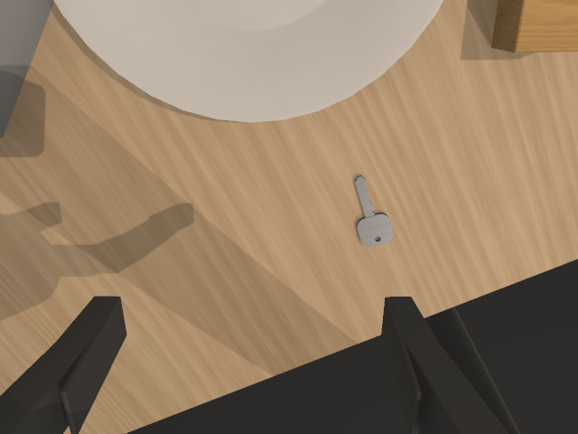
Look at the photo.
camera to the key near (371, 220) distance pls
[cm] A rough figure will do.
Answer:
31
Given the spot at pixel (552, 143) and the spot at pixel (489, 288), return the one closer to the camera.
Answer:
spot at pixel (552, 143)
Please tell me the depth of the spot at pixel (202, 266) as seen from the camera. [cm] A rough figure will do.
Answer:
34
